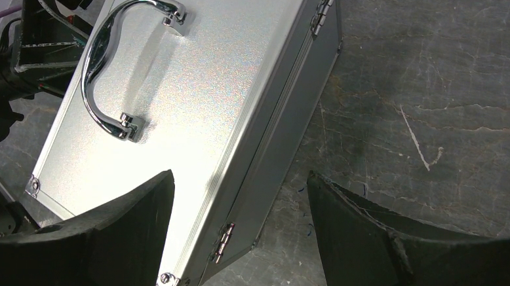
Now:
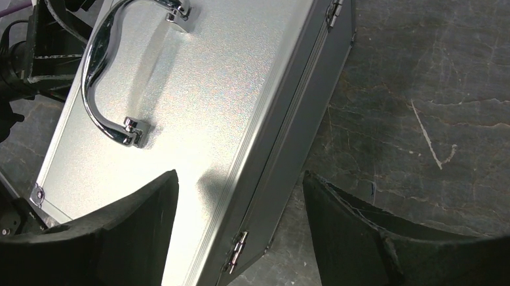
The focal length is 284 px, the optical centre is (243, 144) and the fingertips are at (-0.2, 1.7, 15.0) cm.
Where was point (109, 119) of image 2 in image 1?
[106, 114]
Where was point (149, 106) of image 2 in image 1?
[144, 103]
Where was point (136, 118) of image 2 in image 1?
[131, 114]
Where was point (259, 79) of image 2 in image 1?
[247, 81]
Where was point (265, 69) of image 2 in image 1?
[253, 71]
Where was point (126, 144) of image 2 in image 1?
[121, 138]
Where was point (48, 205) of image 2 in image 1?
[43, 196]
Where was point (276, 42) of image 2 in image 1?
[264, 47]
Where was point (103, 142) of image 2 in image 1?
[99, 136]
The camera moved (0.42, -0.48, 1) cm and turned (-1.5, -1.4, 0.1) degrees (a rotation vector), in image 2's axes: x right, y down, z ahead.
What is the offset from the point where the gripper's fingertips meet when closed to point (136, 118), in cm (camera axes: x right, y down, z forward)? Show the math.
In image 1: (131, 114)
Lens distortion: too large to triangulate
Depth by eye ≈ 17.5 cm
Right of the camera = (x − centre x) × depth / focal length = (136 − 243) × 17.5 / 284 = -6.6 cm
Down from the camera = (y − centre y) × depth / focal length = (118 − 144) × 17.5 / 284 = -1.6 cm
Offset = (right, down, depth) − fingertips = (-6.6, -1.6, 17.5) − (-0.2, 1.7, 15.0) = (-6.4, -3.3, 2.5) cm
Between the fingers? no
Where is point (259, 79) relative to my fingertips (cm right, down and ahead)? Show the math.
In image 1: (247, 81)
Lens distortion: small
With the camera's turn undone = (247, 81) rotated by (1.5, 1.4, -0.1) degrees = (254, 73)
Disparity in y = 73 − 79 = -6 px, too small to triangulate
Depth by eye ≈ 14.6 cm
Right of the camera = (x − centre x) × depth / focal length = (259 − 243) × 14.6 / 284 = 0.8 cm
Down from the camera = (y − centre y) × depth / focal length = (79 − 144) × 14.6 / 284 = -3.3 cm
Offset = (right, down, depth) − fingertips = (0.8, -3.3, 14.6) − (-0.2, 1.7, 15.0) = (1.0, -5.0, -0.4) cm
Between the fingers? no
